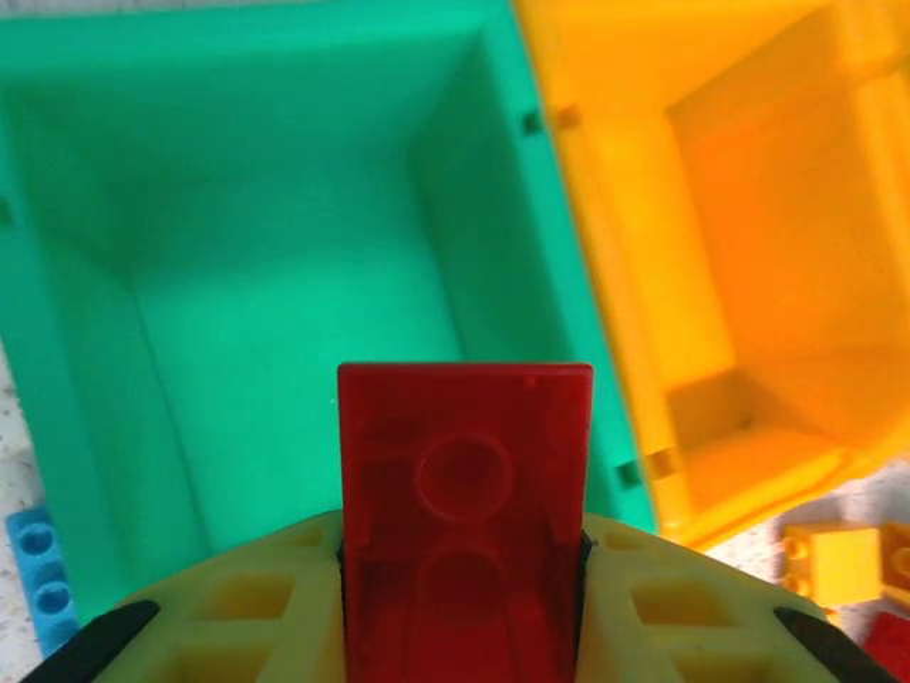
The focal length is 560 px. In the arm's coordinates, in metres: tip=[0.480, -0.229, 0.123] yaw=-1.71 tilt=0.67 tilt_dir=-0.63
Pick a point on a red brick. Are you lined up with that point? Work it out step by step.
Red brick: at (465, 491)
Where the gripper would land, going straight down: (462, 544)
Error right in the picture ≈ -0.008 m
Error up in the picture ≈ 0.013 m
Picture right, in the arm's axes = (cos(yaw), sin(yaw)) = (cos(-1.71), sin(-1.71)) = (-0.139, -0.990)
Picture up, in the arm's axes = (-sin(yaw), cos(yaw)) = (0.990, -0.139)
Move = error right × picture right + error up × picture up = -0.008 × (-0.139, -0.990) + 0.013 × (0.990, -0.139) = (0.014, 0.006) m
Goal = tip + move = (0.480, -0.229) + (0.014, 0.006) = (0.494, -0.223) m
Distance to move = √(0.014² + 0.006²) = 0.015 m
Lined up (within 0.02 m)? 0.015 < 0.02, so yes
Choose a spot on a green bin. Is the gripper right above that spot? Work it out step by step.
Green bin: at (86, 214)
Where the gripper would land, going straight down: (462, 544)
Error right in the picture ≈ -0.075 m
Error up in the picture ≈ 0.068 m
Picture right, in the arm's axes = (cos(yaw), sin(yaw)) = (cos(-1.71), sin(-1.71)) = (-0.139, -0.990)
Picture up, in the arm's axes = (-sin(yaw), cos(yaw)) = (0.990, -0.139)
Move = error right × picture right + error up × picture up = -0.075 × (-0.139, -0.990) + 0.068 × (0.990, -0.139) = (0.078, 0.065) m
Goal = tip + move = (0.480, -0.229) + (0.078, 0.065) = (0.558, -0.164) m
Distance to move = √(0.078² + 0.065²) = 0.102 m
Lined up (within 0.02 m)? 0.102 ≥ 0.02, so no
